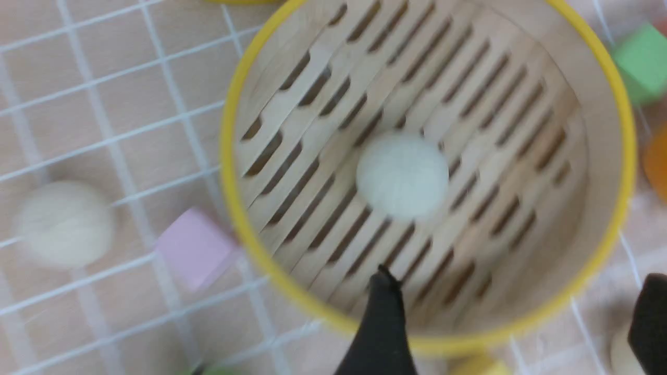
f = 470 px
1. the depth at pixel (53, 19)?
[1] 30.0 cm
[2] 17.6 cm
1
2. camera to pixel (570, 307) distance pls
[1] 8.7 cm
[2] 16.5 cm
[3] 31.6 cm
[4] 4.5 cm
3
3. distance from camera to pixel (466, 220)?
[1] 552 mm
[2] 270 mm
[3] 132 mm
2
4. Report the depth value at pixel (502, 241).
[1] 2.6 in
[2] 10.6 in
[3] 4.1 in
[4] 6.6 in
2
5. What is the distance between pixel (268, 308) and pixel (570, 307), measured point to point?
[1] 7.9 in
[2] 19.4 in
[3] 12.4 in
1
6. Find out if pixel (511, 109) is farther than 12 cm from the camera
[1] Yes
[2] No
1
